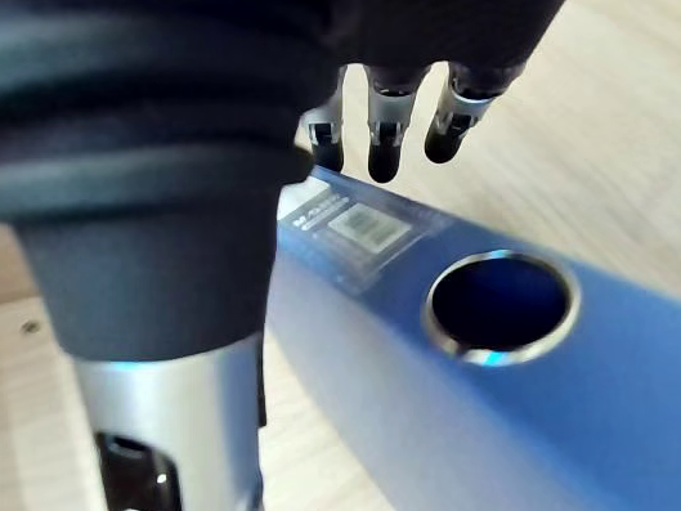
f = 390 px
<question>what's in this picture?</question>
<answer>a black and silver robot hand is held over a blue box-like file with a metal-rimmed round hole and a label on its spine, on a light wood-look surface.</answer>
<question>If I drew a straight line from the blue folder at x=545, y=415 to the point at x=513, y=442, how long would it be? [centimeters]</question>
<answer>0.9 cm</answer>
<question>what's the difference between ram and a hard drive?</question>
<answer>ram holds data temporarily while the computer is running, while a hard drive keeps it even when the power is off.</answer>
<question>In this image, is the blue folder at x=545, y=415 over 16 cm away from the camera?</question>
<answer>No</answer>
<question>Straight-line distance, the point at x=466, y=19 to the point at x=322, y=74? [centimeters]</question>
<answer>3.8 cm</answer>
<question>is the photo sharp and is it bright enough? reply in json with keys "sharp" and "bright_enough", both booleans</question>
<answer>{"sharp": false, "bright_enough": true}</answer>
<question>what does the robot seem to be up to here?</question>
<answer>reaching for a blue binder or file</answer>
